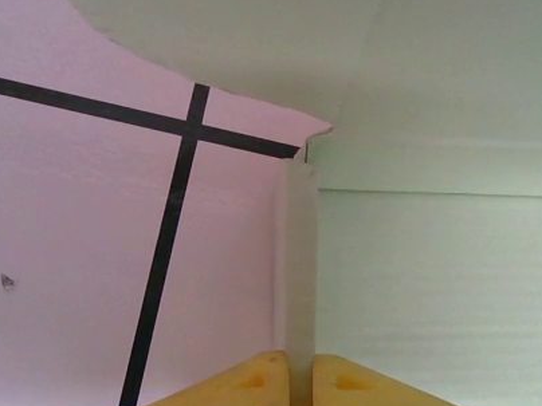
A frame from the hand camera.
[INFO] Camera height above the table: 13.0 cm.
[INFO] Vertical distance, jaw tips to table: 3.4 cm.
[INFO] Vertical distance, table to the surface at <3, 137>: 0.0 cm.
